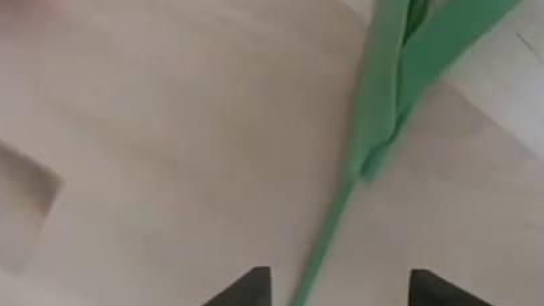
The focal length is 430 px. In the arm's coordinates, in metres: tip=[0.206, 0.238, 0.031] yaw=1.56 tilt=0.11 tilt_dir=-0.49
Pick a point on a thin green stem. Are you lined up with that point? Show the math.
Thin green stem: at (318, 254)
Going straight down, the gripper lands at: (341, 218)
Gap right in the image ~ -0.008 m
Gap up in the image ~ -0.014 m
Image right, in the arm's axes = (cos(yaw), sin(yaw)) = (cos(1.56), sin(1.56)) = (0.011, 1.000)
Image up, in the arm's axes = (-sin(yaw), cos(yaw)) = (-1.000, 0.011)
Move = gap right * image right + gap up * image up = -0.008 * (0.011, 1.000) + (-0.014) * (-1.000, 0.011) = (0.014, -0.008) m
New position = tip + move = (0.206, 0.238) + (0.014, -0.008) = (0.220, 0.230) m
Distance to move = sqrt(0.014**2 + (-0.008)**2) = 0.016 m
Lined up (within 0.02 m)? 0.016 < 0.02, so yes
